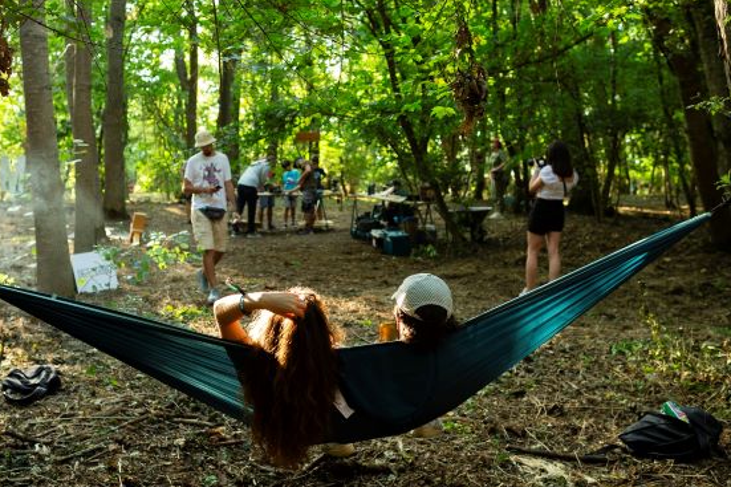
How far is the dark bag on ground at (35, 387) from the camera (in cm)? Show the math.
Edge pixels: (0, 389), (61, 380)
Real span ≈ 28.2 cm
Span in pixels = √((61 - 0)² + (389 - 380)²) = 62 px
Focal length ≈ 650 px
Distance = focal length · real span / span in pixels = 650 · 28.2 / 62 = 295.6 cm
